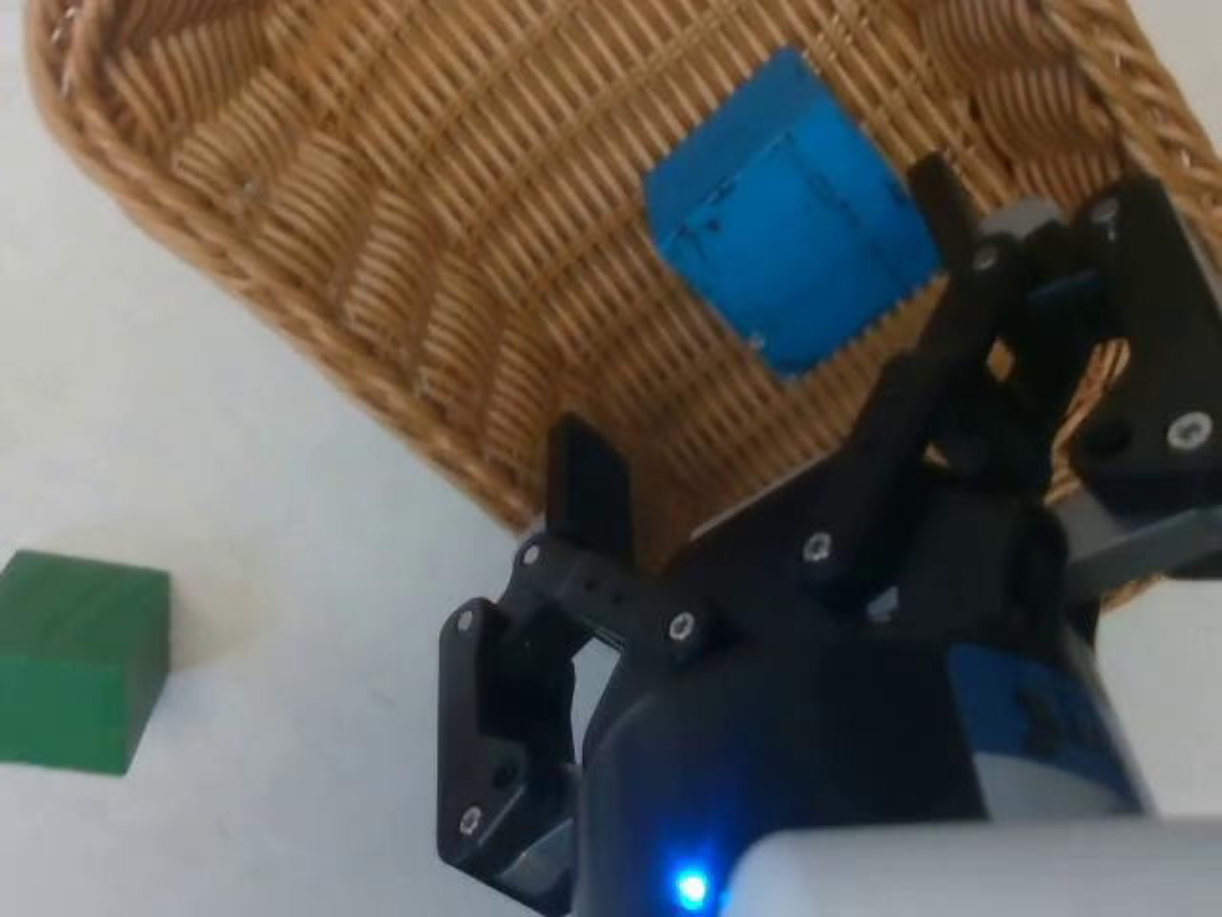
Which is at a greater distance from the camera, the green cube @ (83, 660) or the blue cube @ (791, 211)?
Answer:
green cube
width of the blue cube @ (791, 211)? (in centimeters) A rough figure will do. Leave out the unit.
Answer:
5
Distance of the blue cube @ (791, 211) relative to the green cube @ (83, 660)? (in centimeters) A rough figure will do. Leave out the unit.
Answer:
25
